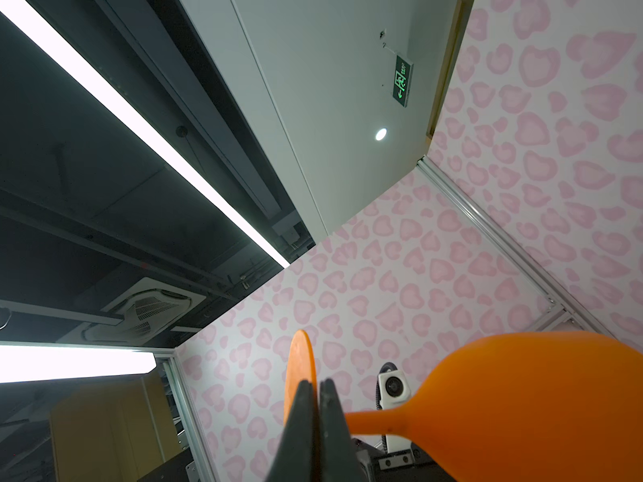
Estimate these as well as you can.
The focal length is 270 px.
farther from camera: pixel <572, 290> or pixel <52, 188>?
pixel <52, 188>
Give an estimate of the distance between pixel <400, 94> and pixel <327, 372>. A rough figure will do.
2.0 m
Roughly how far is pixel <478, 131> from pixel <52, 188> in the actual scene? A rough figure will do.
2.9 m
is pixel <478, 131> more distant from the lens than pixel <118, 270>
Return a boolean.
false
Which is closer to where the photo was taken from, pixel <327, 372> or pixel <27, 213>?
pixel <327, 372>
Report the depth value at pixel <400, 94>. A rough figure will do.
2.0 m
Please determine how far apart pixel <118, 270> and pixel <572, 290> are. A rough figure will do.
3.0 m
